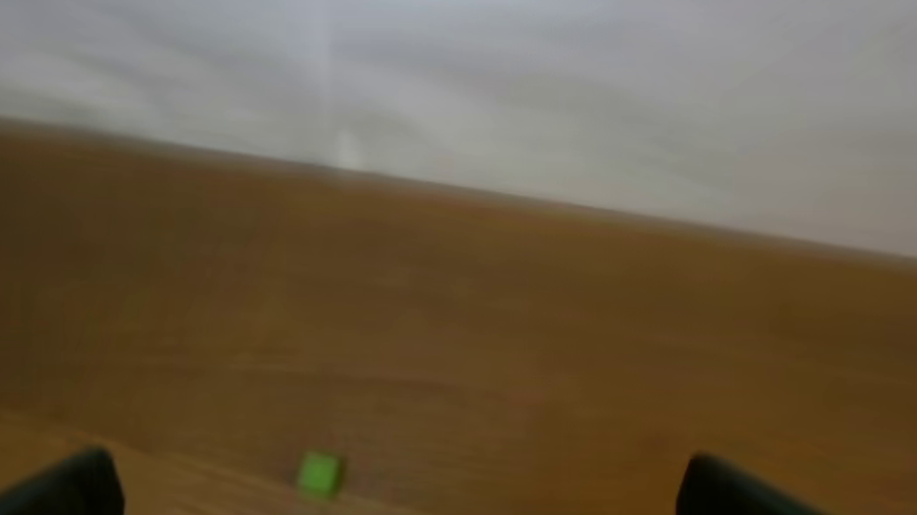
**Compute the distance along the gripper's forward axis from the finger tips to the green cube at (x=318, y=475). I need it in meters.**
0.263 meters

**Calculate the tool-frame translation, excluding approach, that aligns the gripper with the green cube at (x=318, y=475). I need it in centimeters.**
Left by 6.7 centimeters and down by 26.3 centimeters

